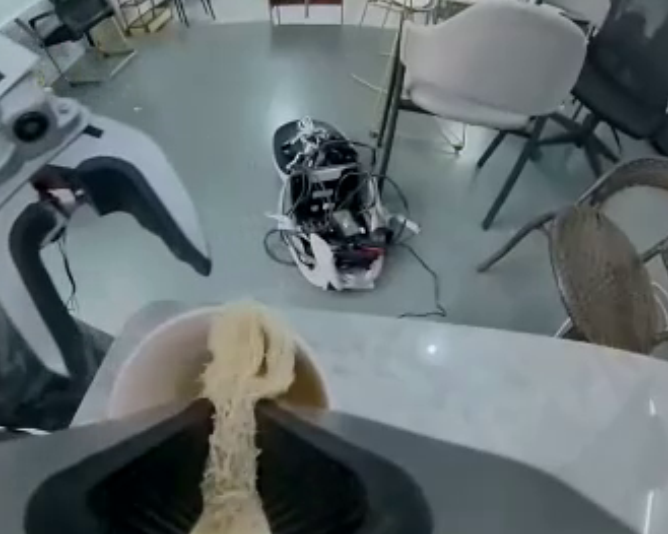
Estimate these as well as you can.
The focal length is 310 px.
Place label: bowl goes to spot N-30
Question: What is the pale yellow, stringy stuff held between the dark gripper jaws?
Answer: It looks like a clump of noodles.

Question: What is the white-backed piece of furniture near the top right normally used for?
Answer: It is a chair, normally used for sitting on.

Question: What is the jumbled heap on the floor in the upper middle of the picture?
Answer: A pile of cables and electronic parts

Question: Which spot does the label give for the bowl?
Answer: Spot N-30

Question: How far would I have to move to get from the spot at (x=124, y=70) to the cup located at (x=147, y=358) in a straight line?
Answer: 251.3 centimeters

